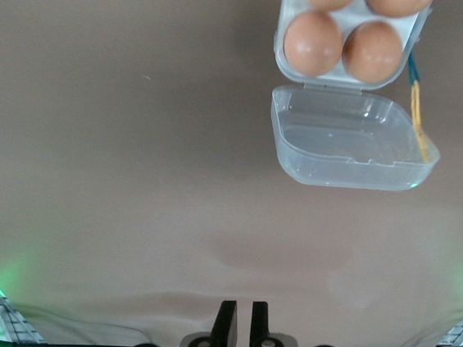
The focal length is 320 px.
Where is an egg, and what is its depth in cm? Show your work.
Pixel: (314, 40)
Edge pixels: (291, 65), (335, 21)
Size in pixels = sqrt((335 - 291)^2 + (65 - 21)^2) = 62 px
True size: about 4.1 cm
Depth = focal length * true size / size in pixels = 320 * 4.1 / 62 = 21.2 cm
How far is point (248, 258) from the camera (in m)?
0.461
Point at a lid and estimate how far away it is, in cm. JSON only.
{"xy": [341, 139], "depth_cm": 24.6}
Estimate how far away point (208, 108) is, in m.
0.299
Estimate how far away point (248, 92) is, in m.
0.291
